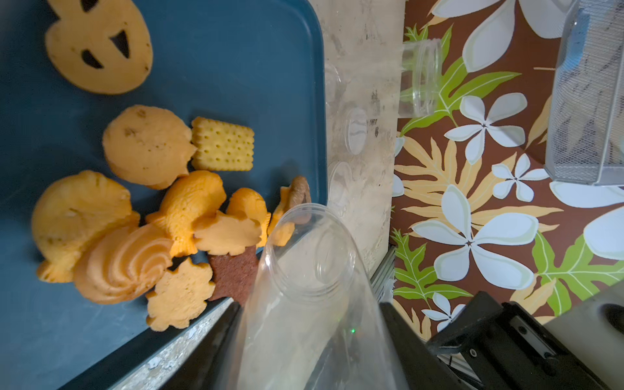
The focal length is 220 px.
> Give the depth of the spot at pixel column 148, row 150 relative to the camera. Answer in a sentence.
From where the picture was taken, the spot at pixel column 148, row 150 is about 11.6 cm away.
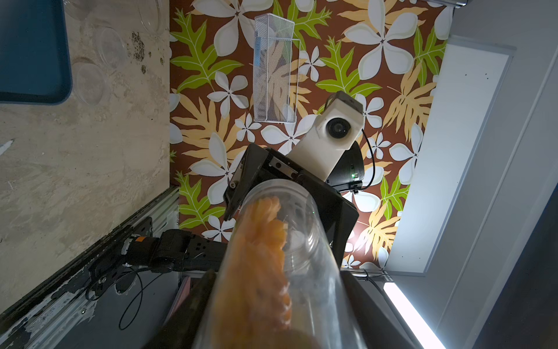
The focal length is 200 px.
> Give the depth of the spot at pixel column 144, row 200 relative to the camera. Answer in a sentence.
From where the picture was taken, the spot at pixel column 144, row 200 is about 53.9 cm away.
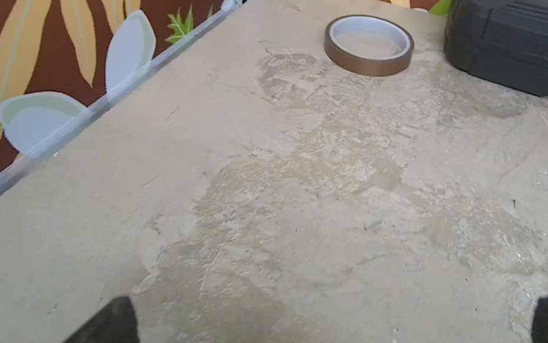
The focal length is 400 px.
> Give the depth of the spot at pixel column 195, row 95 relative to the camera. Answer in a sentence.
From where the picture was taken, the spot at pixel column 195, row 95 is about 34.0 cm away.
